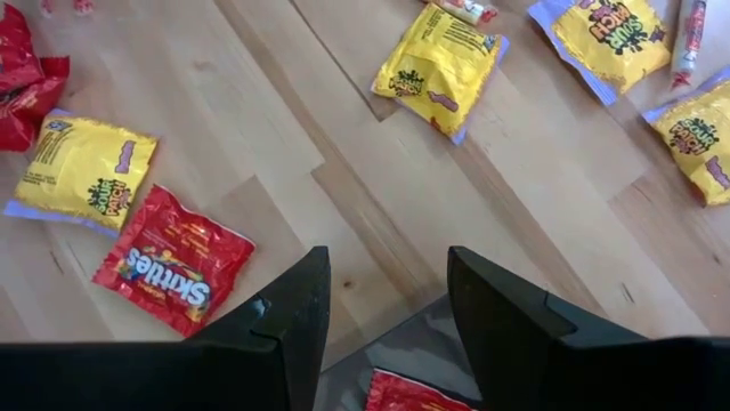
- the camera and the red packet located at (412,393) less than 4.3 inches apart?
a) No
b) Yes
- a
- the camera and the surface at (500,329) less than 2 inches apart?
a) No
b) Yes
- a
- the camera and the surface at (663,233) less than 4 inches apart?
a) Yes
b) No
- b
